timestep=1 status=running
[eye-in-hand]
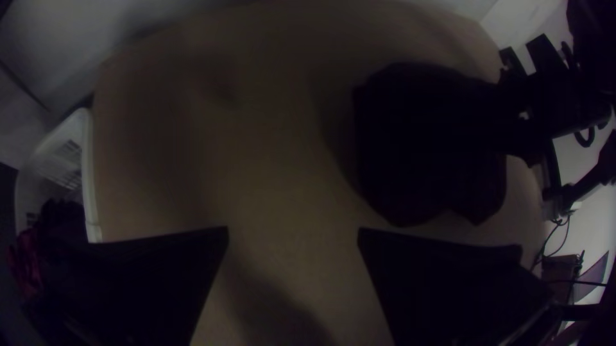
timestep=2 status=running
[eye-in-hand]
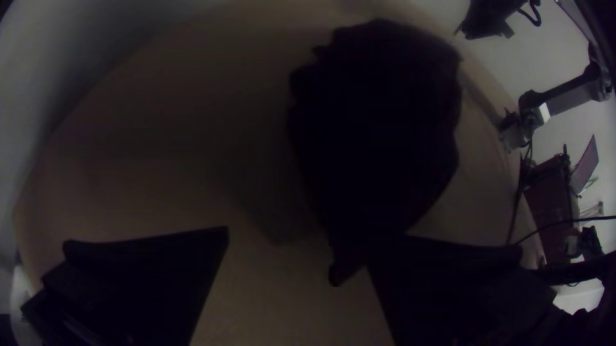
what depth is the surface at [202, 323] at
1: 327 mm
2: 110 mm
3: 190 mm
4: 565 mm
3: 190 mm
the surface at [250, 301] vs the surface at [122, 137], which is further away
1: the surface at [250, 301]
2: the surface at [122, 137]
2: the surface at [122, 137]
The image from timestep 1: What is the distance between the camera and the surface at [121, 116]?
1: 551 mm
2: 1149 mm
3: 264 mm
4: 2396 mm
3: 264 mm
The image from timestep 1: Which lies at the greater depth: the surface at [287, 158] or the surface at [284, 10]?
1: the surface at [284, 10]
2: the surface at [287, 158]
1: the surface at [284, 10]
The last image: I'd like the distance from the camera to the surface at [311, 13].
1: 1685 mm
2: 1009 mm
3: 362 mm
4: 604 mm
3: 362 mm
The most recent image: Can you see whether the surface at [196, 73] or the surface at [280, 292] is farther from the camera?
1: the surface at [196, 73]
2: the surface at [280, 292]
1: the surface at [196, 73]
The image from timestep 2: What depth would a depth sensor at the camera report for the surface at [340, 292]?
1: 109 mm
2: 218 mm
2: 218 mm
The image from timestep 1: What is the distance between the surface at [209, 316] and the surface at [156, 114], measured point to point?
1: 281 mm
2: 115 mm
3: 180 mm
1: 281 mm
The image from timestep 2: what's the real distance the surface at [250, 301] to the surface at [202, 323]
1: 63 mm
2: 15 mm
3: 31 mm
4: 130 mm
1: 63 mm
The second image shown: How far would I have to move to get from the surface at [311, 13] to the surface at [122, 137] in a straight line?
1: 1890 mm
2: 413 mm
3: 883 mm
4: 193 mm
2: 413 mm
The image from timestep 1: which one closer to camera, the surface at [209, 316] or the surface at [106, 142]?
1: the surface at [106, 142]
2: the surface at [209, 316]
2: the surface at [209, 316]
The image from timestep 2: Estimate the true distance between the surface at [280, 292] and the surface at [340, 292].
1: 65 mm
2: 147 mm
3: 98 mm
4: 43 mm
1: 65 mm
